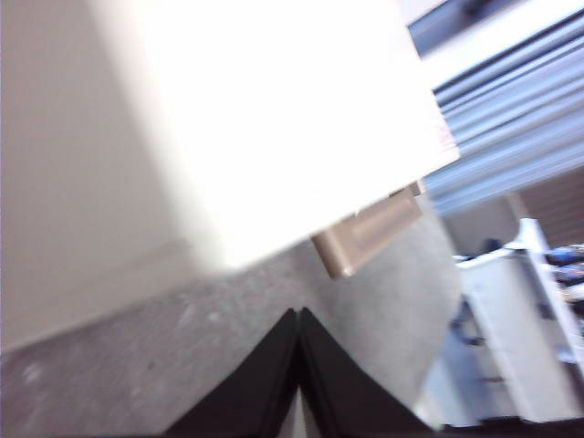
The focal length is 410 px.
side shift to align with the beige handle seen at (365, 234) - Right 3.3cm
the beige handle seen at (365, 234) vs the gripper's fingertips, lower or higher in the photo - Higher
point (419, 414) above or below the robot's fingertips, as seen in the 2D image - Below
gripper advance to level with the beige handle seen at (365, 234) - 9.0cm
